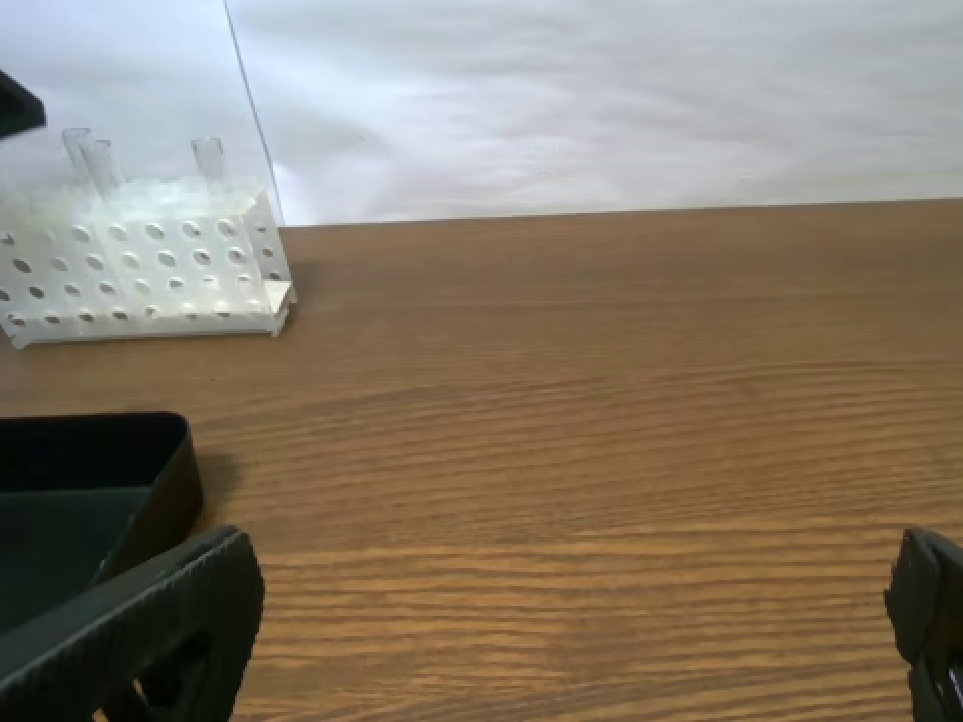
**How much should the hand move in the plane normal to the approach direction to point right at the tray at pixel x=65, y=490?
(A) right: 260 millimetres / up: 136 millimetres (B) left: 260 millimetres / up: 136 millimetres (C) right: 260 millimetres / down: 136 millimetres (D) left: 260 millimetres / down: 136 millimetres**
(D)

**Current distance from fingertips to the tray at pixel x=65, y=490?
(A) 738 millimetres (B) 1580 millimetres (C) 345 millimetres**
(C)

